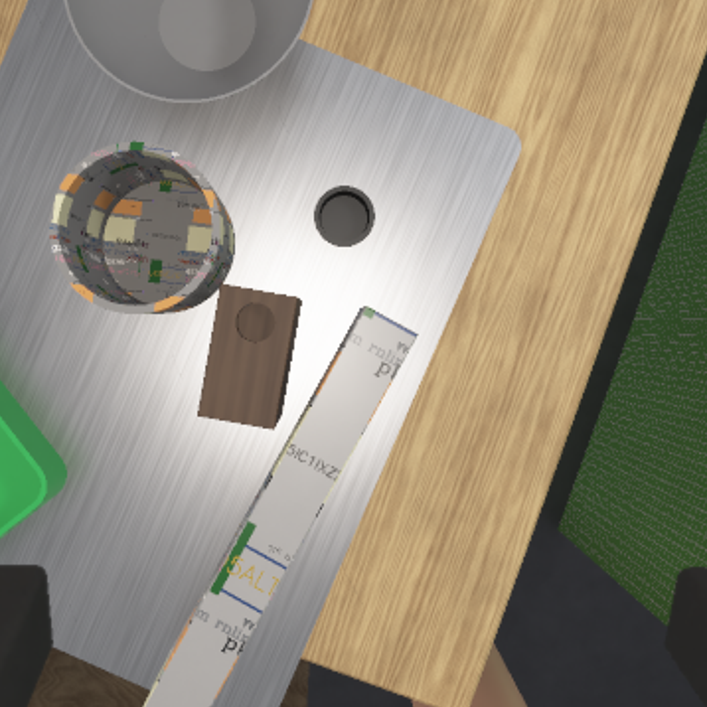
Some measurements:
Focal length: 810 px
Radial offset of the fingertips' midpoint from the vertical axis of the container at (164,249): 123 millimetres
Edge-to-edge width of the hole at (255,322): 19 millimetres
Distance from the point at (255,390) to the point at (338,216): 120 millimetres
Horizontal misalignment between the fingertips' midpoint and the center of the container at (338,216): 92 millimetres
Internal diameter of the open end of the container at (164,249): 73 millimetres
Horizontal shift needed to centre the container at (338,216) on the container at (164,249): 101 millimetres
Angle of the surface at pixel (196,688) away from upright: 90 degrees
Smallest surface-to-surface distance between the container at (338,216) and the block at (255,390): 35 millimetres
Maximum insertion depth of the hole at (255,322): 8 millimetres
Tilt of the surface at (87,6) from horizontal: 66 degrees
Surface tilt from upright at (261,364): 90 degrees
